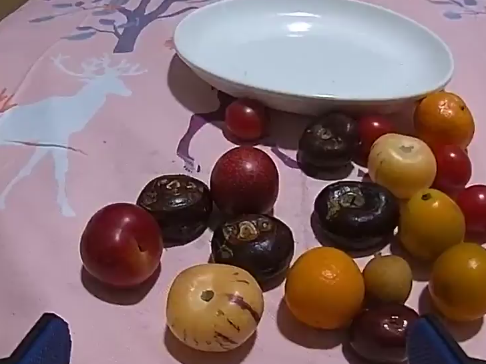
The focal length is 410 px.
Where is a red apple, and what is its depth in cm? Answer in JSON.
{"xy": [122, 235], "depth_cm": 18.3}
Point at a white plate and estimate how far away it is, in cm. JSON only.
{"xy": [293, 52], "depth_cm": 37.6}
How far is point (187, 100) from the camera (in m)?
0.327
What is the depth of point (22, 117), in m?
0.313
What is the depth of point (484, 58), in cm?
39.8
